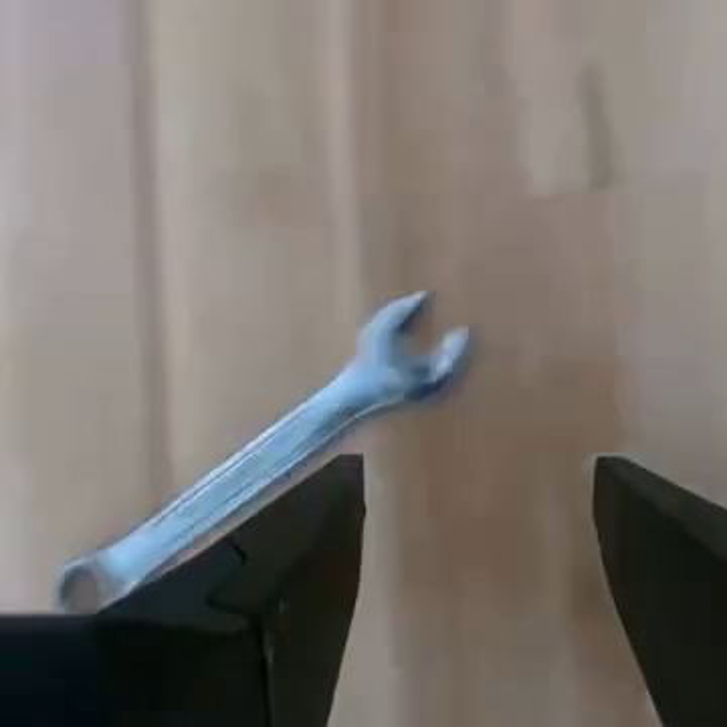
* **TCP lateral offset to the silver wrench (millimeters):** 45 left
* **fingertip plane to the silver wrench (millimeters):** 34
